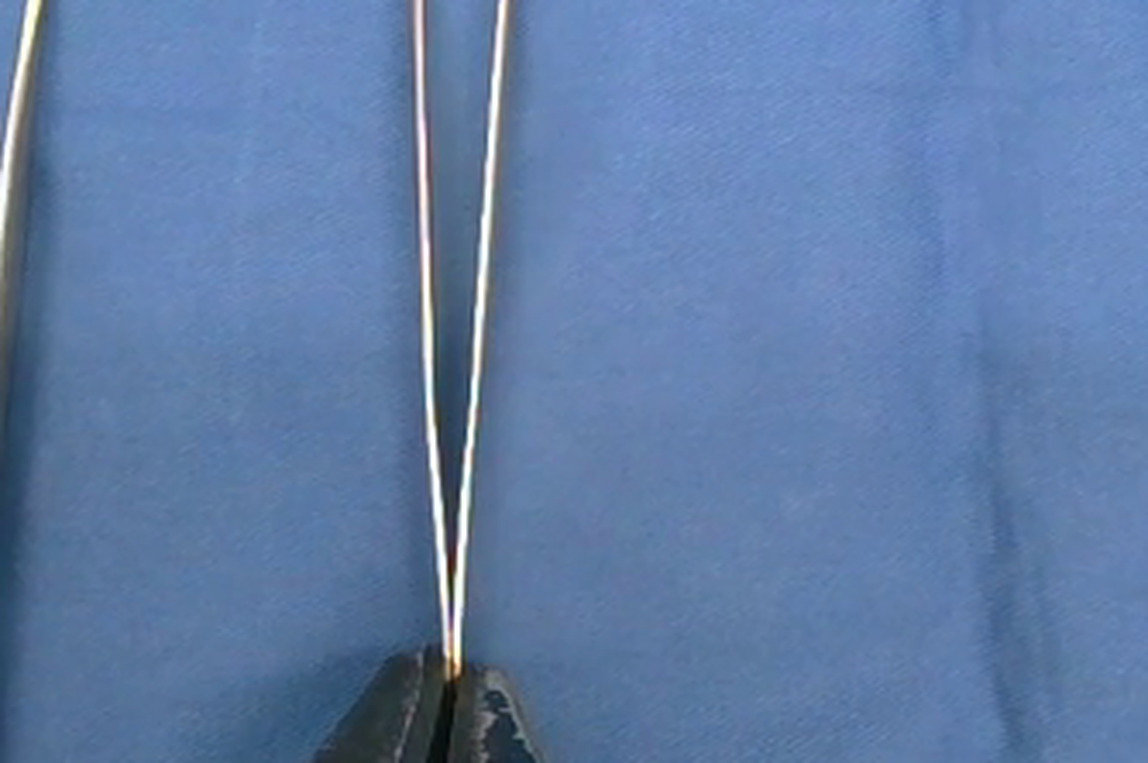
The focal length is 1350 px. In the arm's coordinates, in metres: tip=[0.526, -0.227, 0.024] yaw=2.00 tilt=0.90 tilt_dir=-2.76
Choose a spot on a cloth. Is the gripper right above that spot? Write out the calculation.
Cloth: at (1039, 462)
Spot straight below the gripper: (450, 695)
Offset right in the image ≈ 0.068 m
Offset up in the image ≈ 0.027 m
Image right, in the arm's axes = (cos(yaw), sin(yaw)) = (cos(2.00), sin(2.00)) = (-0.416, 0.909)
Image up, in the arm's axes = (-sin(yaw), cos(yaw)) = (-0.909, -0.416)
Move = offset right × image right + offset up × image up = 0.068 × (-0.416, 0.909) + 0.027 × (-0.909, -0.416) = (-0.053, 0.051) m
Target = tip + move = (0.526, -0.227) + (-0.053, 0.051) = (0.473, -0.176) m
Distance to move = √((-0.053)² + 0.051²) = 0.074 m
Lined up (within 0.02 m)? 0.074 ≥ 0.02, so no
